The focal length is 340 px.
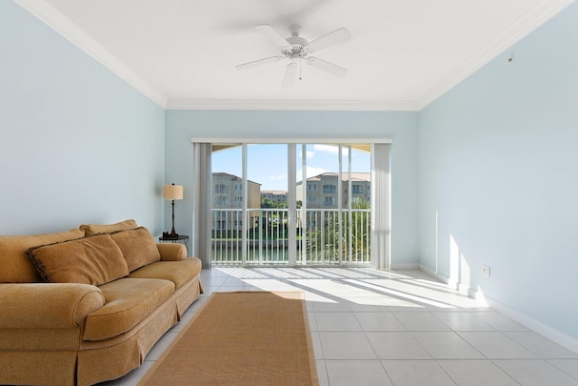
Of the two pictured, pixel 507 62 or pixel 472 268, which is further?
pixel 472 268

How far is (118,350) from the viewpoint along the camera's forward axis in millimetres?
2139

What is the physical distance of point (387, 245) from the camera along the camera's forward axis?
5.73 meters

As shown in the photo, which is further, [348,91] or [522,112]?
[348,91]

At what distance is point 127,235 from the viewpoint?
11.3ft

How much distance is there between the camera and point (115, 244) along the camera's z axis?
310 centimetres

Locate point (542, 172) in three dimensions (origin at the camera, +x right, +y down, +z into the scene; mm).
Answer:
(2205, -174, 2925)

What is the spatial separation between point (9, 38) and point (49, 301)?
6.70ft

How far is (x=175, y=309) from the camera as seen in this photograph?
10.3 feet

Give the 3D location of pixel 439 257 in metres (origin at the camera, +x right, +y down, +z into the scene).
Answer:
(2.20, 0.95, 4.92)

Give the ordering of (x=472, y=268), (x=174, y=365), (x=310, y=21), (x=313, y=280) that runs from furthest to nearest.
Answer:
(x=313, y=280) → (x=472, y=268) → (x=310, y=21) → (x=174, y=365)

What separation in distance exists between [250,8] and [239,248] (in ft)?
13.2

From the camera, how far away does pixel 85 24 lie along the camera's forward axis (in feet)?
10.4

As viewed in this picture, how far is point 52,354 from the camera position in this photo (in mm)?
2038

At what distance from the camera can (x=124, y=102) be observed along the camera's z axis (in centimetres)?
432

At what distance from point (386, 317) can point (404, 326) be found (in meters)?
0.25

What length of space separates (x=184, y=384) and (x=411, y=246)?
14.7 ft

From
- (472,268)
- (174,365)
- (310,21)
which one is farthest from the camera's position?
(472,268)

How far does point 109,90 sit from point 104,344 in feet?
9.83

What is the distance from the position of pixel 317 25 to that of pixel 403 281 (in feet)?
11.7

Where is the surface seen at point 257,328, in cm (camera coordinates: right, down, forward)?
(-29, 124, 309)

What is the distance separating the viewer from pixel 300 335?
2912 millimetres
